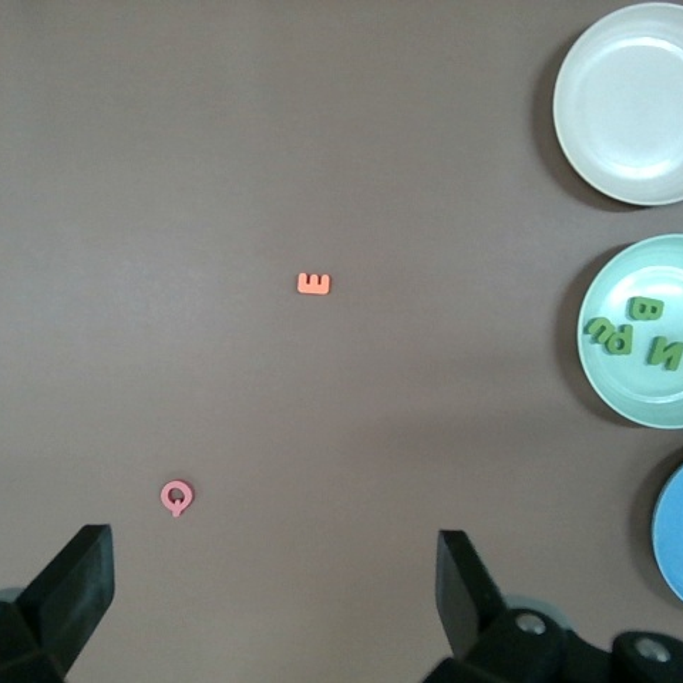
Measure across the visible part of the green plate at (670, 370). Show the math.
True size ≈ 19.7 cm
Opposite edges: (669, 235), (669, 427)
Size in the image = 427 - 235 = 192 px
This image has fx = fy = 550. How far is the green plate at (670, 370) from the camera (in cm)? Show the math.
Depth = focal length × true size / size in the image = 550 × 19.7 / 192 = 56.4 cm
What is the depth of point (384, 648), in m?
0.602
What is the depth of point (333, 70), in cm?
56.9
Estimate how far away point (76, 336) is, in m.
0.585
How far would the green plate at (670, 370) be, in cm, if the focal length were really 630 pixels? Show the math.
Depth = focal length × true size / size in the image = 630 × 19.7 / 192 = 64.6 cm
